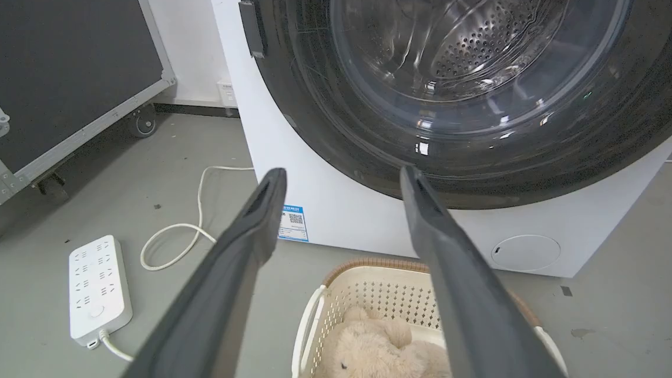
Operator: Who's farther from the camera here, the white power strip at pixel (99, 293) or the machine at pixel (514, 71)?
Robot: The white power strip
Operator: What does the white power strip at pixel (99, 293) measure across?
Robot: 110 millimeters
